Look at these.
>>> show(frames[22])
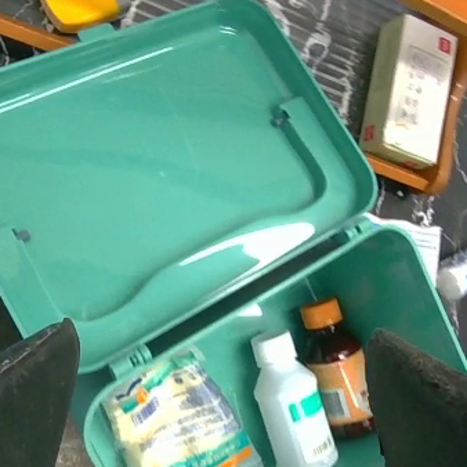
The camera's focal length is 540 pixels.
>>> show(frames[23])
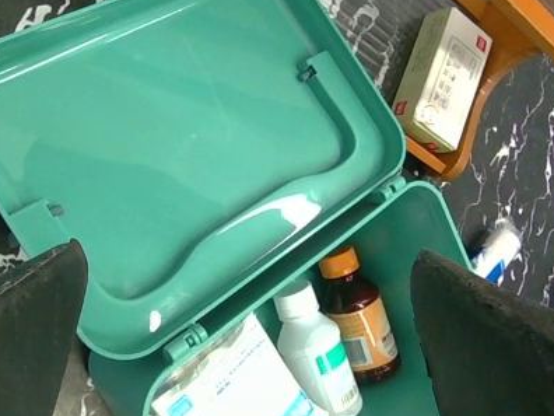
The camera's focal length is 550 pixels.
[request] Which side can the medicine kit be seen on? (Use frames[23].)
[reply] left
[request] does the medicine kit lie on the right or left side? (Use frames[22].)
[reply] left
